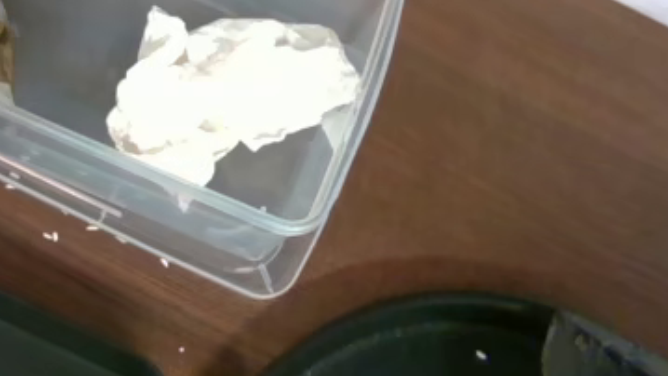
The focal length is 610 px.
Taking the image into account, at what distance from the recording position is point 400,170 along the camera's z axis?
1.373 feet

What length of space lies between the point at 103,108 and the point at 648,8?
0.463 metres

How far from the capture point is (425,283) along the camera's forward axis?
1.288 ft

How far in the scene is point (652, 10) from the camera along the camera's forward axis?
544 mm

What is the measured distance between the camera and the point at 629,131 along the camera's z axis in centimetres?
49.1

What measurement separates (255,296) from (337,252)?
0.197ft

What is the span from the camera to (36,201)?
337mm

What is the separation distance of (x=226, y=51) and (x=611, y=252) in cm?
29.4

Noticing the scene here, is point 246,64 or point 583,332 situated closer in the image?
point 583,332

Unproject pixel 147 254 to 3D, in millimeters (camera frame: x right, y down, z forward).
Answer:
(-109, 39, 346)

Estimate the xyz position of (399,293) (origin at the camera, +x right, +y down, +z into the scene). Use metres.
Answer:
(0.038, 0.064, 0.385)

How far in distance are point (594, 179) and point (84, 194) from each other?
1.160ft

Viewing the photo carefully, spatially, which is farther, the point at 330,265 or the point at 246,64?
the point at 330,265

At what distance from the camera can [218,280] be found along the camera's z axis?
351 millimetres

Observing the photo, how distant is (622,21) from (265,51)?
35.2 centimetres

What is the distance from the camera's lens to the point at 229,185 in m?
0.369

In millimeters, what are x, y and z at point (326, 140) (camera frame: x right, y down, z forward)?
(-6, -32, 400)

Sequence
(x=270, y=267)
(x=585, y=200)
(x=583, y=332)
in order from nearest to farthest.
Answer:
(x=583, y=332) → (x=270, y=267) → (x=585, y=200)

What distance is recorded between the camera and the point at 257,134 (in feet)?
1.171

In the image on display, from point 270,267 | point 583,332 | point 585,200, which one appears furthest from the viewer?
point 585,200

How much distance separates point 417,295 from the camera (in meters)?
0.377

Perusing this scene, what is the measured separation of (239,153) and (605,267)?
258 mm

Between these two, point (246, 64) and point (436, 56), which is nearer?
point (246, 64)
